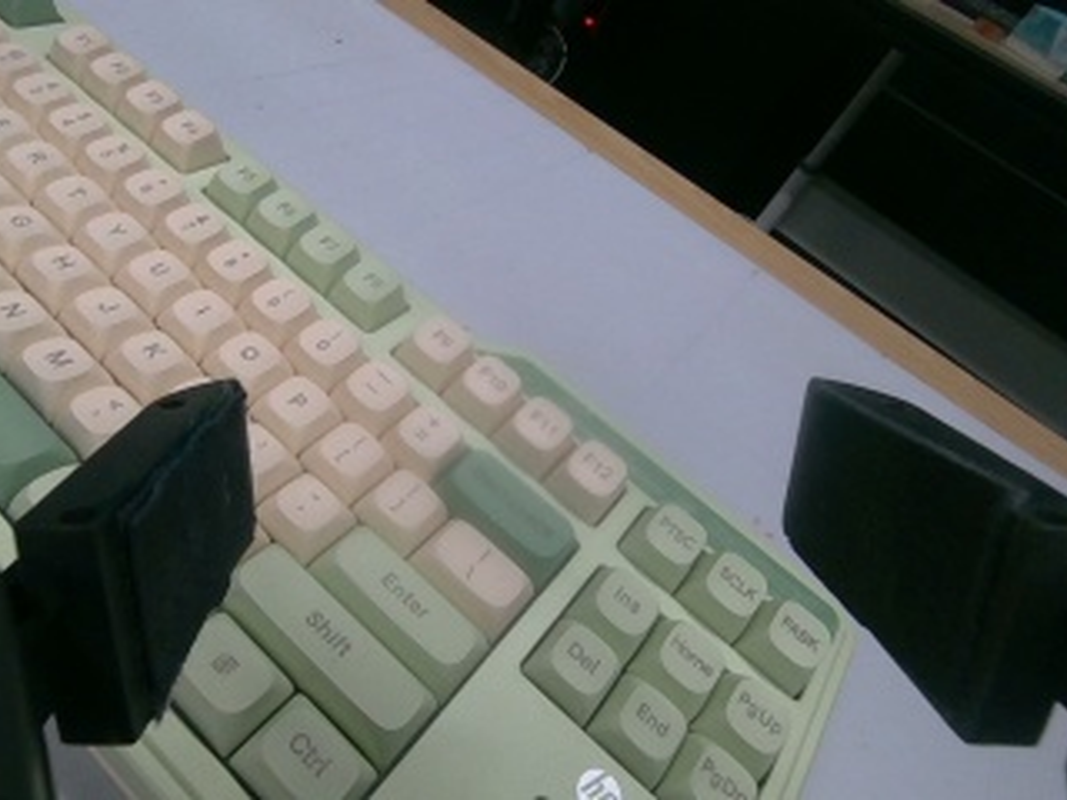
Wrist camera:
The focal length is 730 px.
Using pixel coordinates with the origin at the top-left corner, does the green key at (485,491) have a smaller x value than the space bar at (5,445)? no
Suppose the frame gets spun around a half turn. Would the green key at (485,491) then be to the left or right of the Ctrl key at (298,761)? left
